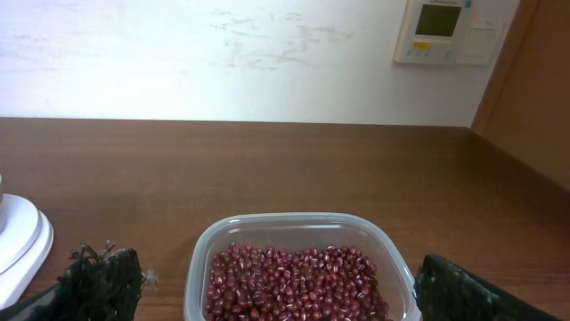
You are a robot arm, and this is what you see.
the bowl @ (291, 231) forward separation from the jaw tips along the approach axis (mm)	138
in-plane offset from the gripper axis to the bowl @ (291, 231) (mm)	7 right and 95 down
